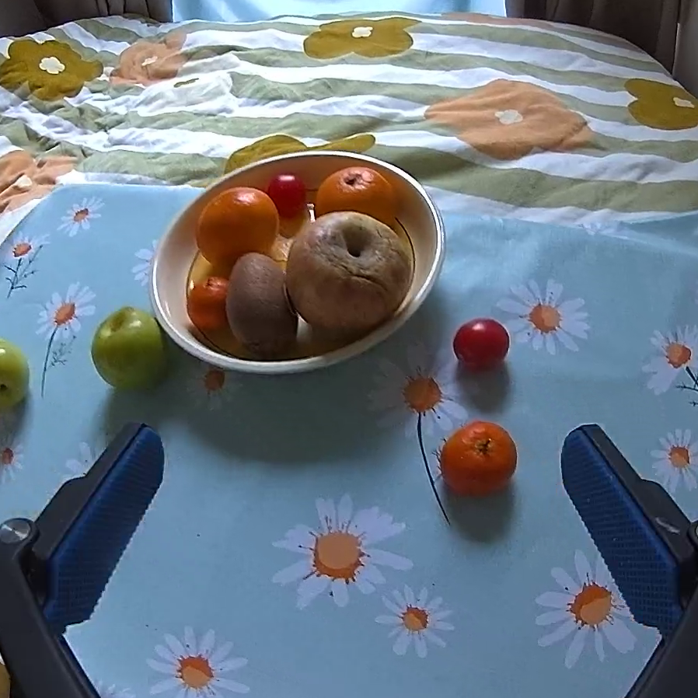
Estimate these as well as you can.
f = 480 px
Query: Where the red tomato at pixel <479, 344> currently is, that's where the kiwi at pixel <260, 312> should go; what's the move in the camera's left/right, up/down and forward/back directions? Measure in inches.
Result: 4.9 in to the right, 0.7 in down, 0.0 in forward
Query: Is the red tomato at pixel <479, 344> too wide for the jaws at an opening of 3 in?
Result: no
